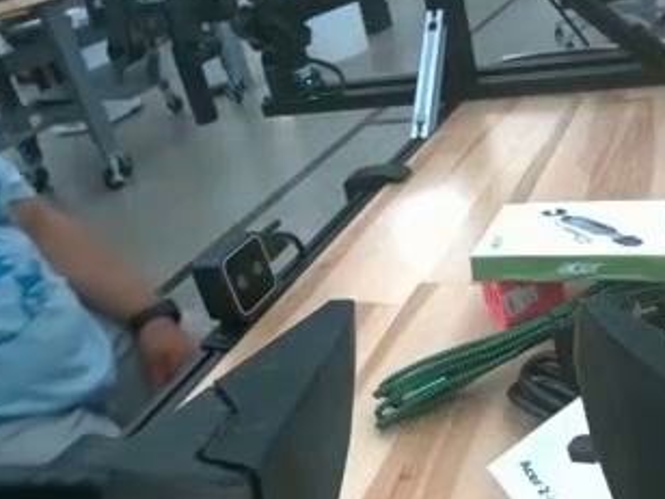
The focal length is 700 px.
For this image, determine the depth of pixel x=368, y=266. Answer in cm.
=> Roughly 51.2 centimetres.
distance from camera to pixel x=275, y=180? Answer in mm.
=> Roughly 2780 millimetres.
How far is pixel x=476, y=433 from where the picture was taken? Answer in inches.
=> Roughly 13.4 inches.
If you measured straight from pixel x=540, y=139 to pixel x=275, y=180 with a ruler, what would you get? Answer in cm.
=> Roughly 218.4 centimetres.
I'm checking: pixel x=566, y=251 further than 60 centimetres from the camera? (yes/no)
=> No.
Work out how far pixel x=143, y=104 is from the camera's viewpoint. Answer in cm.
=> Roughly 425.6 centimetres.
